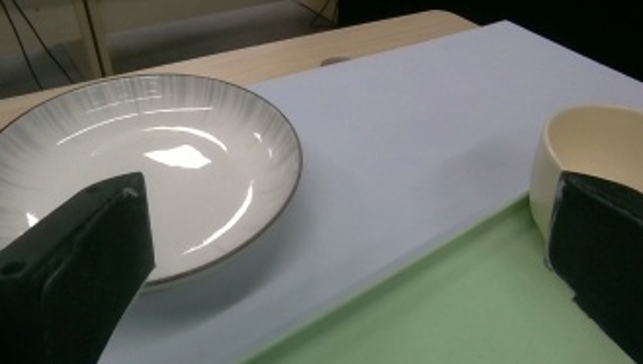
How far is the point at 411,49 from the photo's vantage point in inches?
17.47

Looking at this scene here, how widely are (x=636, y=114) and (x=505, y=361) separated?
0.176 m

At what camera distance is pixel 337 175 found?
11.49 inches

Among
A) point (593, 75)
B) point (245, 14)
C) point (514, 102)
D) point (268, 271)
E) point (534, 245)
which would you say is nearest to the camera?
point (268, 271)

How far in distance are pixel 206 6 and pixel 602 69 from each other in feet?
4.291

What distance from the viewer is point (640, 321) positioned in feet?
0.239

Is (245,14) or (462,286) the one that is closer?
(462,286)

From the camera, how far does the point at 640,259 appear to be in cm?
7.2

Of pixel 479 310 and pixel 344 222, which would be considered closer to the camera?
pixel 479 310

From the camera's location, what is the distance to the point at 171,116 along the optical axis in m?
0.298

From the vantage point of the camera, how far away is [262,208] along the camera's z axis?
0.243 metres

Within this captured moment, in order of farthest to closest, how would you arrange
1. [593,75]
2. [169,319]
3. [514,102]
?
[593,75]
[514,102]
[169,319]

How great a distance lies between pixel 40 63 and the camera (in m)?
1.356

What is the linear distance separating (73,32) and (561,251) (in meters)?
1.481

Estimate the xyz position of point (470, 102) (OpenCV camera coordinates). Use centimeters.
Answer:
(13.2, -7.1, 38.0)

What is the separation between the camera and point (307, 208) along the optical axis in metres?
0.267

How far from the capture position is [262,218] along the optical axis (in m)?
0.233

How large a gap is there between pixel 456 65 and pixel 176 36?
1613mm

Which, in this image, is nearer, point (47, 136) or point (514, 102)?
point (47, 136)

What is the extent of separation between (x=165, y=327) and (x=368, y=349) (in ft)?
0.316

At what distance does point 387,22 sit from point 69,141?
41.5cm

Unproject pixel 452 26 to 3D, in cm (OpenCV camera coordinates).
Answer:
(17.1, -20.4, 55.4)

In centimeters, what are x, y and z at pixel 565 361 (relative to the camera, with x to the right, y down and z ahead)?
(11.6, 8.5, 21.0)
